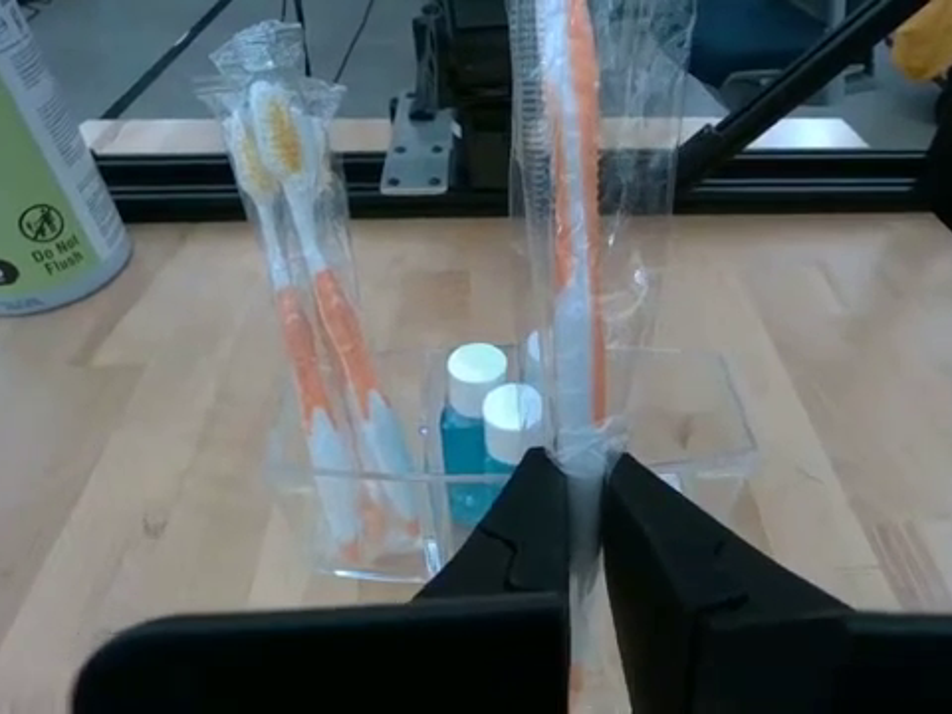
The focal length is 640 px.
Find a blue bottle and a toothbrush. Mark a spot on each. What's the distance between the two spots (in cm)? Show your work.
Blue bottle: pixel (476, 359), depth ≈ 24.3 cm
Toothbrush: pixel (346, 498), depth ≈ 26.6 cm
Offset in the image plane ≈ 8.0 cm
Depth offset = 26.6 − 24.3 = 2.3 cm
Straight-line distance = √(offset in the image plane² + depth offset²) = √(8.0² + 2.3²) = 8.3 cm
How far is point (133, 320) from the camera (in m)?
0.40
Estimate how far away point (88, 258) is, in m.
0.41
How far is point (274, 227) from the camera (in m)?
0.24
